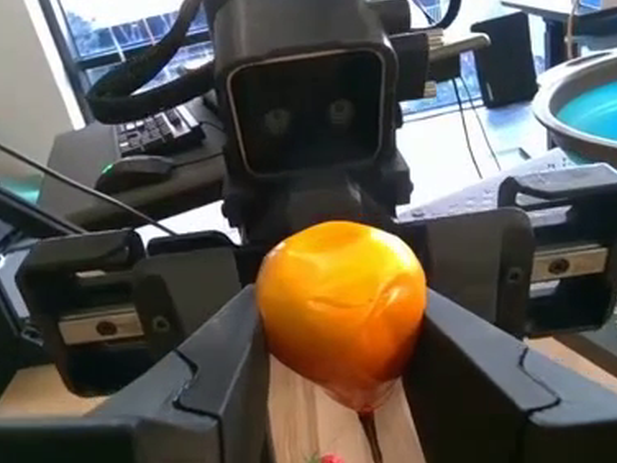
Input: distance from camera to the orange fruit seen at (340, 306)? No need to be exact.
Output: 8 centimetres
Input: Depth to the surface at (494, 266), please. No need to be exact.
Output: 14 centimetres
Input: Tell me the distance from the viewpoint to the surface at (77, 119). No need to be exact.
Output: 314 centimetres
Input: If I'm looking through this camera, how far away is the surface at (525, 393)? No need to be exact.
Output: 6 centimetres
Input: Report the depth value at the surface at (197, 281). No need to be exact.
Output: 14 centimetres
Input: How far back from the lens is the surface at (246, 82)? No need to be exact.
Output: 14 centimetres
